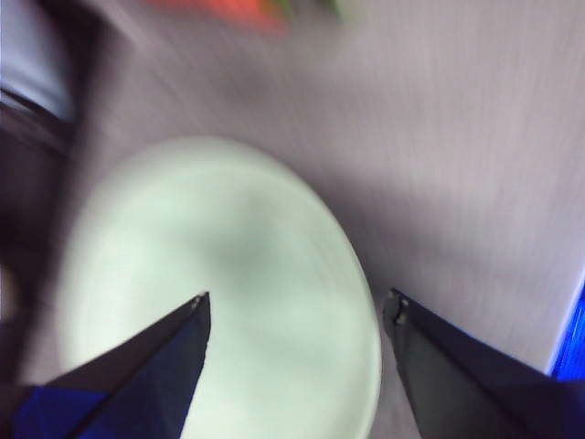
How much distance separates the camera from the surface at (x=96, y=382), in centimetres?
roughly 6.5 cm
At what distance from the camera does the surface at (x=153, y=338) appear, in centimetres?
roughly 8.4 cm
Of the surface at (x=129, y=98) and the surface at (x=272, y=256), is the latter farther from the camera? Reply YES or NO.
NO
